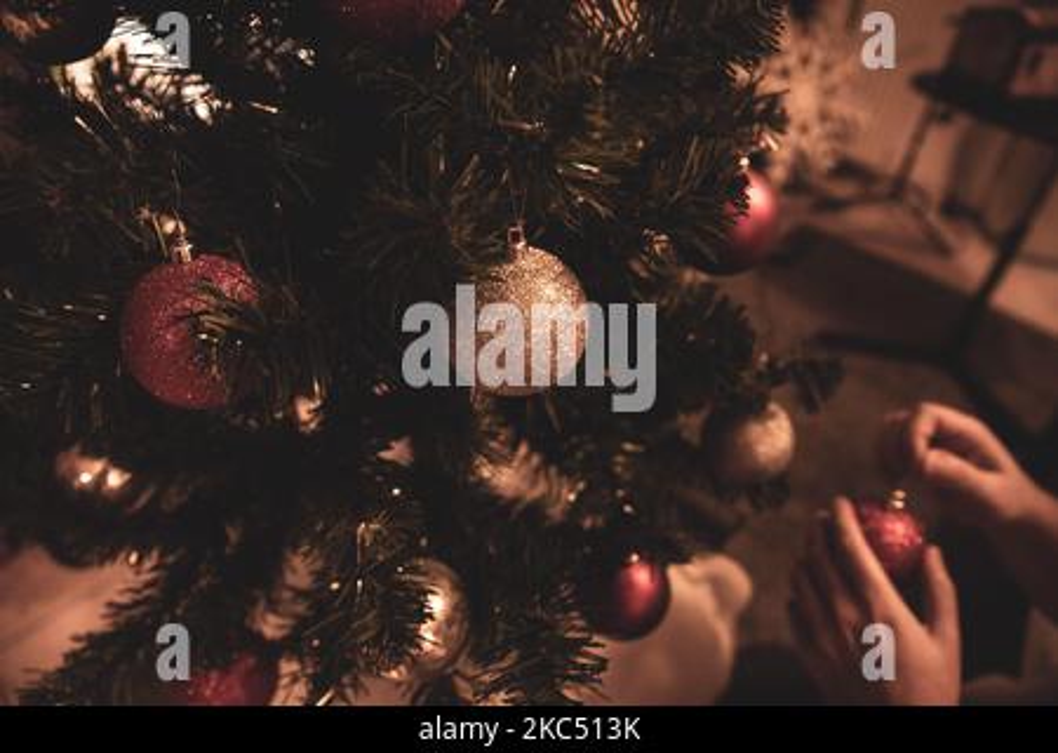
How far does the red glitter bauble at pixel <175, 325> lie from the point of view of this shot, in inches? 14.8 inches
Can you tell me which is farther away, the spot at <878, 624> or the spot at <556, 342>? The spot at <878, 624>
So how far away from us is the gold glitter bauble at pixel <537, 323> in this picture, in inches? 15.3 inches
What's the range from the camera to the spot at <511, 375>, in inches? 15.5 inches
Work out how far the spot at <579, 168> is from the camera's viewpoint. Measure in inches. 15.6 inches
